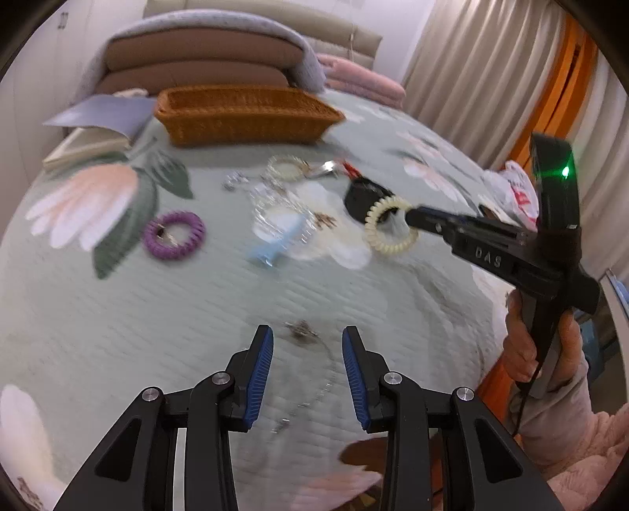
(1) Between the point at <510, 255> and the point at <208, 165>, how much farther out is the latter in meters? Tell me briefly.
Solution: 0.149 m.
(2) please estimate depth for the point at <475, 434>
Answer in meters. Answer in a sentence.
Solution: The point at <475, 434> sits about 0.046 m away.
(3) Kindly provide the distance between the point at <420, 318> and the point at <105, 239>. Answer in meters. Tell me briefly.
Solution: About 0.286 m apart.
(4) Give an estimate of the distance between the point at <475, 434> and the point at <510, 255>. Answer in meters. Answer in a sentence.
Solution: My estimate is 0.108 m.
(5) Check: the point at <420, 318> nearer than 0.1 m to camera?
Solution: nope
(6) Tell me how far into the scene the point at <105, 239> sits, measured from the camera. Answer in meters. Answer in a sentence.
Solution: It's 0.153 m away.
